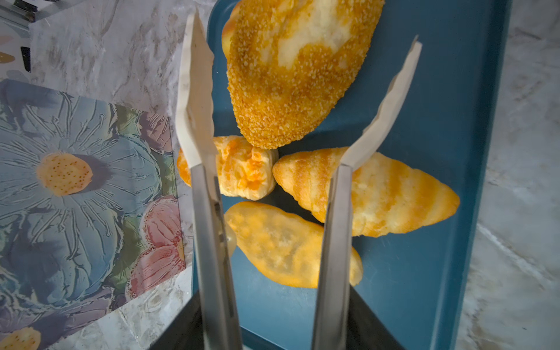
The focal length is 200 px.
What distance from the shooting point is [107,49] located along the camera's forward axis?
1.119 feet

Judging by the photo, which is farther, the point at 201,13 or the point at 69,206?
the point at 201,13

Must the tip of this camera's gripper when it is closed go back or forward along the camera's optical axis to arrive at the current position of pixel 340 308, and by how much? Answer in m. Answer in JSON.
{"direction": "back", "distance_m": 0.028}

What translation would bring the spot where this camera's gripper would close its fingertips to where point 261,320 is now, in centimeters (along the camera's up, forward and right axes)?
(-11.1, 13.5, -1.5)

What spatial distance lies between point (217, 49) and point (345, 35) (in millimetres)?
174

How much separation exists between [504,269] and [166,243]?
0.338 meters

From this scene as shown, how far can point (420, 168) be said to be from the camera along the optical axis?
16.4 centimetres

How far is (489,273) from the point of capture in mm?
153

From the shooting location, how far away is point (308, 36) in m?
0.122

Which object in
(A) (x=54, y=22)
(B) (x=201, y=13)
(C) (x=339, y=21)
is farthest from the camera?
(A) (x=54, y=22)

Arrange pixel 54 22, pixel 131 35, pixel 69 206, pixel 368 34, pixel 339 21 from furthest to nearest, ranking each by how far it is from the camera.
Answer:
pixel 54 22 > pixel 131 35 > pixel 69 206 > pixel 368 34 > pixel 339 21

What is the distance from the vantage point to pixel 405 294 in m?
0.171

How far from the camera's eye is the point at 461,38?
0.152m

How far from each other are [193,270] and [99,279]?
0.096 m

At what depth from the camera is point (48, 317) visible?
162 millimetres

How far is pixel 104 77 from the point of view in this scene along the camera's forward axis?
1.135 ft

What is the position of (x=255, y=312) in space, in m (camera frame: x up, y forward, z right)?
(-0.154, 0.232, -0.023)

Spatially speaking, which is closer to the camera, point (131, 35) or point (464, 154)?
point (464, 154)

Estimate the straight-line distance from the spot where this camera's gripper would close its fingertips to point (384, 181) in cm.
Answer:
9.9

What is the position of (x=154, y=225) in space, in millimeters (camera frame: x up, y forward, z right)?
(-62, 247, -153)

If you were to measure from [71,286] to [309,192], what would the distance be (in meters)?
0.225

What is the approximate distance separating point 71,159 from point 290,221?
0.692ft

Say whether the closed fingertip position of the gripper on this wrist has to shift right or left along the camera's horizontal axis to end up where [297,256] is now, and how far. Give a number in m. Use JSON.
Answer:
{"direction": "right", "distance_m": 0.020}

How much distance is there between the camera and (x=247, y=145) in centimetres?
18.7

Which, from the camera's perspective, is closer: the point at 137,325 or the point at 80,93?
the point at 137,325

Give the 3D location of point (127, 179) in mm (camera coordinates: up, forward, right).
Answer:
(-7, 225, -171)

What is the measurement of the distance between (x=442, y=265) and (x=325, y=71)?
17.3 cm
